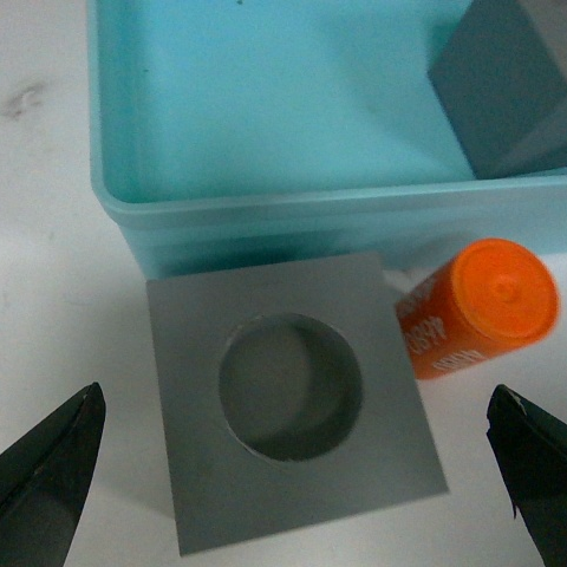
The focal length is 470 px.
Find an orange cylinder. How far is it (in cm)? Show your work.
Position in the image: (489, 301)
Endpoints: (459, 253), (494, 356)
Span in the image = √((494 - 459)² + (356 - 253)²) = 109 px
True span ≈ 4.3 cm
Depth = focal length · true span / span in the image = 470 · 4.3 / 109 = 18.5 cm
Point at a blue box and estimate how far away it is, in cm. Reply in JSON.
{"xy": [264, 130], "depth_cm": 29.1}
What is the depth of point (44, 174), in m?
0.267
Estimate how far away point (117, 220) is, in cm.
16.3
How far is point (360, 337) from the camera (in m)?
0.168
